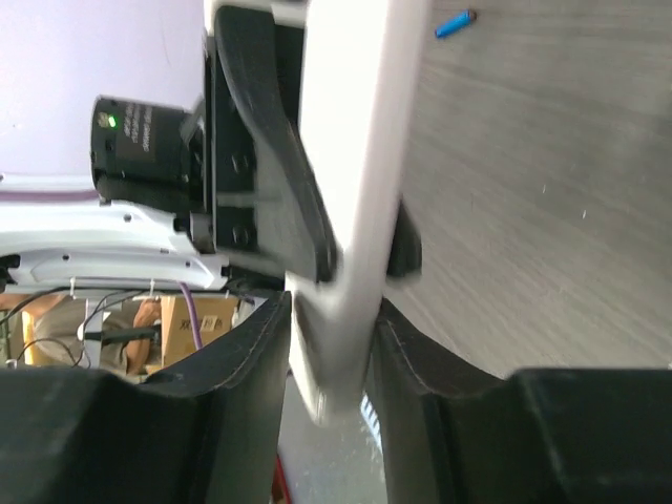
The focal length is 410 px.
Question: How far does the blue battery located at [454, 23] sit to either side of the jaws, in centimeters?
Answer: 10.2 centimeters to the right.

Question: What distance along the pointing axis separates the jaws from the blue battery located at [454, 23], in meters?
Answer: Approx. 0.295 meters.

